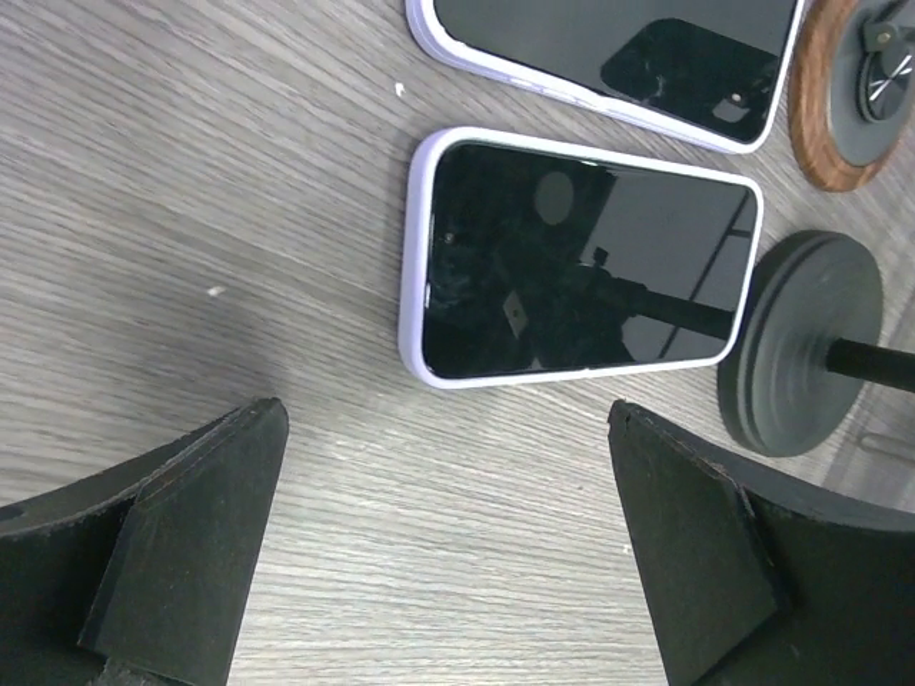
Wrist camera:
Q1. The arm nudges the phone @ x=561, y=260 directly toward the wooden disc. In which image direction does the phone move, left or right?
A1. right

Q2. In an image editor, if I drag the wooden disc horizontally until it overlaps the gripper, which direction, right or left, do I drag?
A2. left

